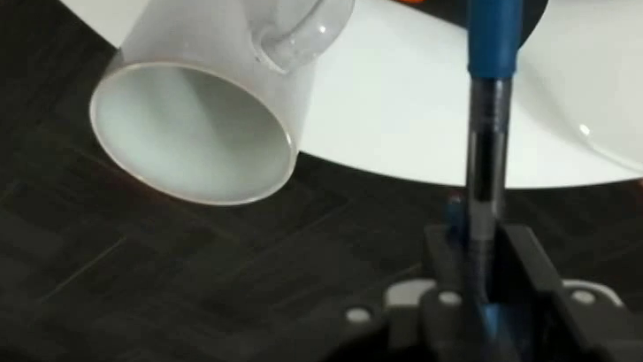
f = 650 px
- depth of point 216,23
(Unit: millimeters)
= 275
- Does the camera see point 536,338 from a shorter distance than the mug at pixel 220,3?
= Yes.
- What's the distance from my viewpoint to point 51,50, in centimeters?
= 141.8
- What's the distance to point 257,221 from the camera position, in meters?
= 1.825
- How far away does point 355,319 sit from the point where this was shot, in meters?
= 0.118
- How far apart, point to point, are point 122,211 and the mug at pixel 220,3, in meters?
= 1.696
